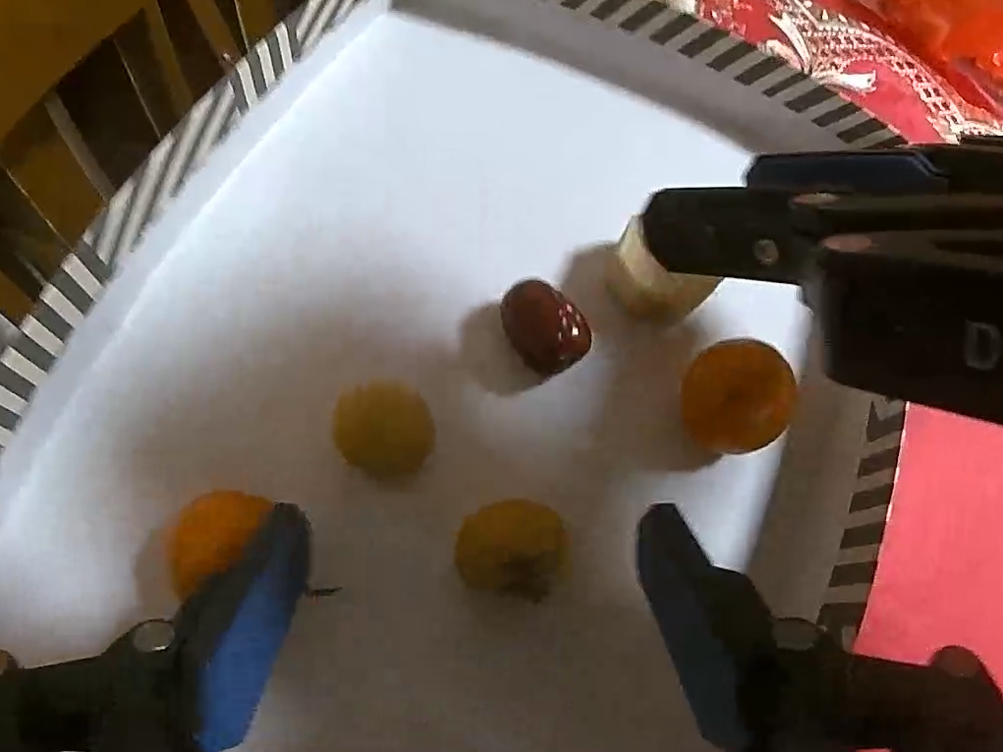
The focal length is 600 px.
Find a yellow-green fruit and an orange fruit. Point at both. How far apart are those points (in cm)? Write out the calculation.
Yellow-green fruit: at (508, 543), depth ≈ 13.1 cm
Orange fruit: at (737, 387), depth ≈ 14.3 cm
Offset in the image plane ≈ 6.8 cm
Depth offset = 14.3 - 13.1 = 1.2 cm
Straight-line distance = √(offset in the image plane² + depth offset²) = √(6.8² + 1.2²) = 6.9 cm
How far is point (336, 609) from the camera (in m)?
0.142
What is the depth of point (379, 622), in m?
0.142
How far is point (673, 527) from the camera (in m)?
0.103
